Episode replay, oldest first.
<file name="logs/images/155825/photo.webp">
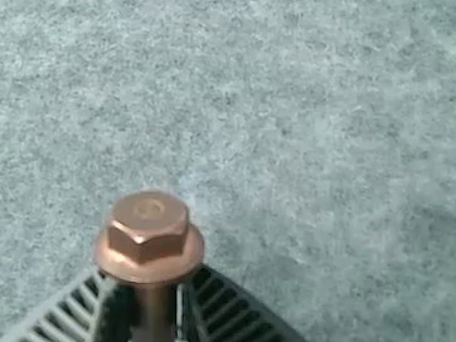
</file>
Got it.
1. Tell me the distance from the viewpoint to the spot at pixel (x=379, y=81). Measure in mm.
Around 217 millimeters
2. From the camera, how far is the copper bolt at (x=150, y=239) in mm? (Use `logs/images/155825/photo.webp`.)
Around 104 millimeters
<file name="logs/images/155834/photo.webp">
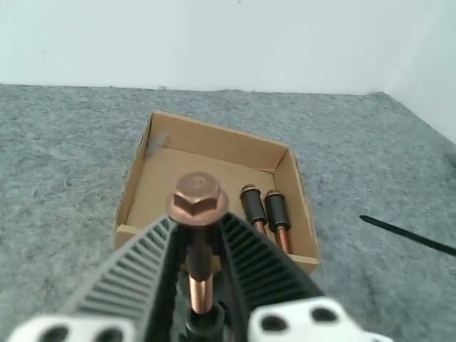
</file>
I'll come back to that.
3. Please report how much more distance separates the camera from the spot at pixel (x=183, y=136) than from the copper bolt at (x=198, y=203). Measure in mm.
Around 262 millimeters
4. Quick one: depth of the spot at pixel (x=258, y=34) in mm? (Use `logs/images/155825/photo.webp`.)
Around 231 millimeters
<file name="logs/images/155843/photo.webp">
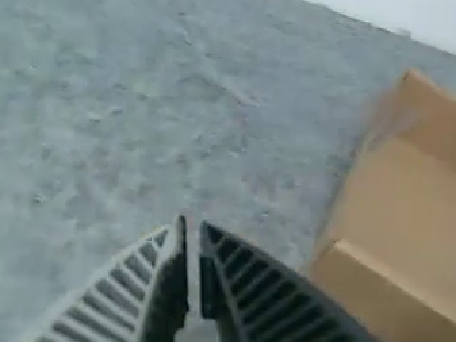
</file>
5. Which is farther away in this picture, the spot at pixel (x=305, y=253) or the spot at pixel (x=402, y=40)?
The spot at pixel (x=402, y=40)
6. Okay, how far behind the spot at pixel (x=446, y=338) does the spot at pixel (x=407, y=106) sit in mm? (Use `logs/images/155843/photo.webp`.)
Around 128 millimeters
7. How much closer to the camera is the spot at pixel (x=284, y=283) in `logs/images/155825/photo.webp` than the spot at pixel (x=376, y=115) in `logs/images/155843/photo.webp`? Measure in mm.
199 millimeters
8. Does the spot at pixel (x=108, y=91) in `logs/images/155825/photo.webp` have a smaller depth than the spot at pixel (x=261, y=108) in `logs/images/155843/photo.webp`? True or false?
True
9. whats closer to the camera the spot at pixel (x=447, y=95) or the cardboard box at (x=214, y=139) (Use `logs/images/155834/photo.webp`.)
The cardboard box at (x=214, y=139)
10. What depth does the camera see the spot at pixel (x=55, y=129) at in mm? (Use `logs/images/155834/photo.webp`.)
Around 341 millimeters
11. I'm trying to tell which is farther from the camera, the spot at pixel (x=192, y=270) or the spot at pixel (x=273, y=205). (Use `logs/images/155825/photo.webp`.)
The spot at pixel (x=273, y=205)
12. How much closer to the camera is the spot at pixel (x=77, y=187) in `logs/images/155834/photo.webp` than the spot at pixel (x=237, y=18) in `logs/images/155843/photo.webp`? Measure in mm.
121 millimeters
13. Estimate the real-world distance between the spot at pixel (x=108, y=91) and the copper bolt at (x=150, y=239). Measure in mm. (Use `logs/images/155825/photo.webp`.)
Around 128 millimeters
